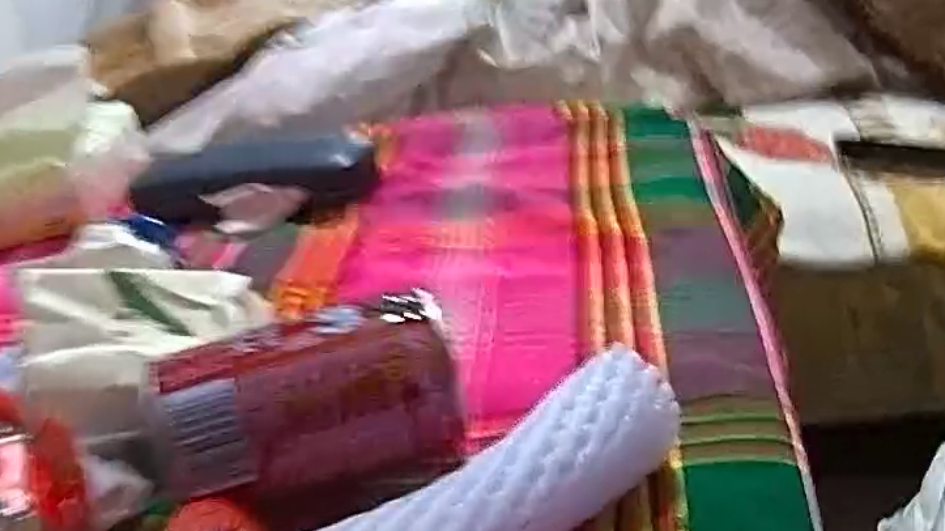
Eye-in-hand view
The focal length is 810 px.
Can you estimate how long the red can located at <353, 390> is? 8.2 centimetres, roughly.
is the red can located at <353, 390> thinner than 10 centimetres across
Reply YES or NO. YES.
